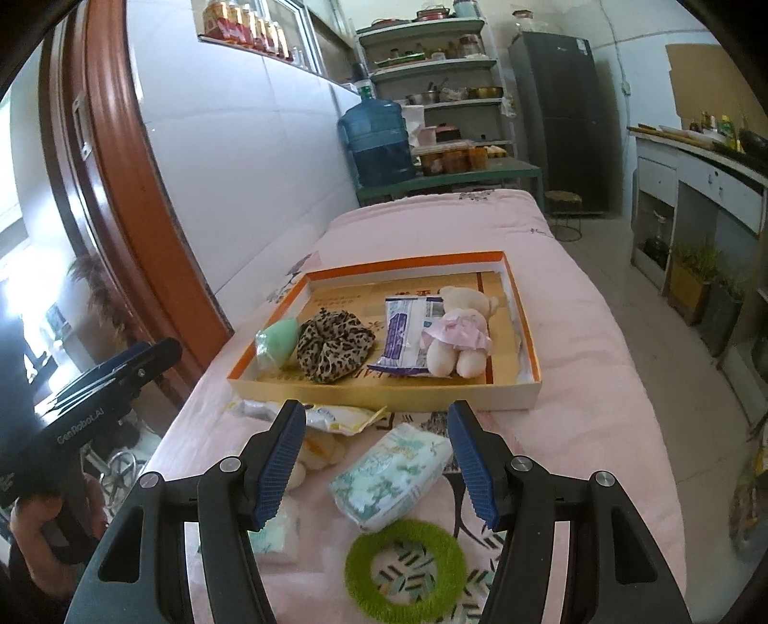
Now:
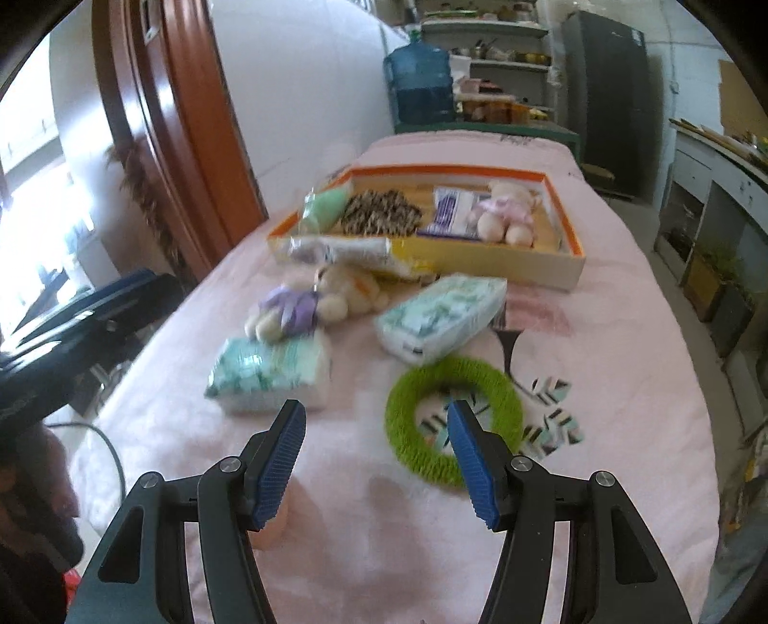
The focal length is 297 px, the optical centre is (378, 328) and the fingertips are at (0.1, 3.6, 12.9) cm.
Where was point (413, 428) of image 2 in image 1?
[369, 583]
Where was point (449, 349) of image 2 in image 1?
[393, 520]
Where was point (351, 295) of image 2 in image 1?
[307, 458]
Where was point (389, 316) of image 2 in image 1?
[339, 485]
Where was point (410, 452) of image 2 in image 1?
[366, 604]
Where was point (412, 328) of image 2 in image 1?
[357, 507]
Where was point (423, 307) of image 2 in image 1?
[368, 481]
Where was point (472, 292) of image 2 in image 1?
[415, 459]
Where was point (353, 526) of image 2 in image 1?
out of view
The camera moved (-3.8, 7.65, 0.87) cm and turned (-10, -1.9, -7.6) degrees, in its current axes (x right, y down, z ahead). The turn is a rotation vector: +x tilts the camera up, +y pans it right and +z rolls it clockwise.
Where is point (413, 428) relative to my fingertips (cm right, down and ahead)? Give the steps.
In image 1: (369, 583)
Lens distortion: too large to triangulate
Depth ≈ 14.3 cm
Right of the camera ≈ 1.7 cm
Down from the camera ≈ 5.0 cm
Offset = (right, down, depth) - fingertips = (1.7, 5.0, 14.3) - (0.1, 3.6, 12.9) = (1.6, 1.4, 1.4) cm
Is that point where the fingertips would close? maybe
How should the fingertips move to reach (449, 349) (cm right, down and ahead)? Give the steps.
In image 1: (393, 520)
Lens distortion: too large to triangulate
Depth ≈ 16.1 cm
Right of the camera = (x - centre x) * depth / focal length = (449 - 378) * 16.1 / 297 = 3.8 cm
Down from the camera = (y - centre y) * depth / focal length = (349 - 328) * 16.1 / 297 = 1.1 cm
Offset = (right, down, depth) - fingertips = (3.8, 1.1, 16.1) - (0.1, 3.6, 12.9) = (3.7, -2.5, 3.2) cm
Is that point where the fingertips would close? no
